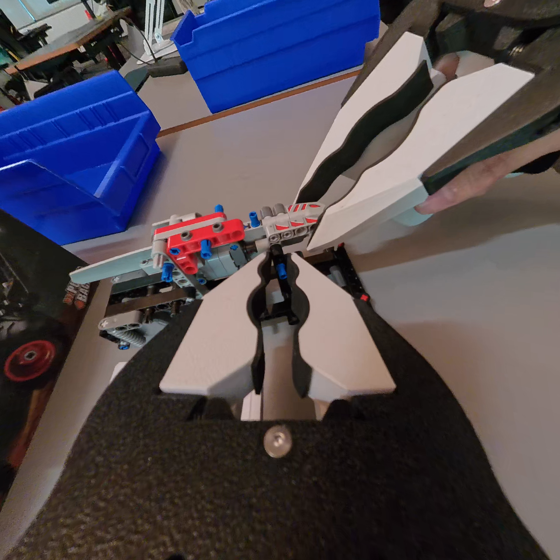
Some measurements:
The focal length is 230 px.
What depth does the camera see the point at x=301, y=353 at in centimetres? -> 7.4cm.
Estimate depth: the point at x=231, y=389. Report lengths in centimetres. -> 6.7cm.
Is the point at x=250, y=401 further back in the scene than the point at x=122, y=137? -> Nope.
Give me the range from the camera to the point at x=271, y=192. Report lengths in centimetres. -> 26.4cm.
